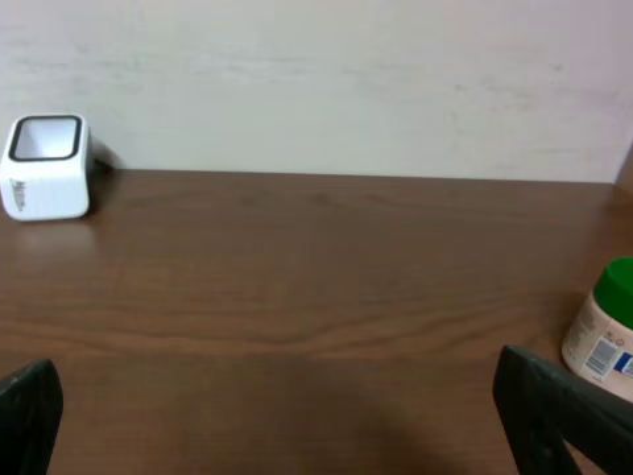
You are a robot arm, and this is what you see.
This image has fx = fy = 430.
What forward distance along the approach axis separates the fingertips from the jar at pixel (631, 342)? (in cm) 14.7cm
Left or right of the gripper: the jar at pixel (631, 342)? right
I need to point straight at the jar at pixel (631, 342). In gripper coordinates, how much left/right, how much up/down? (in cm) right 22.8cm, down 10.2cm
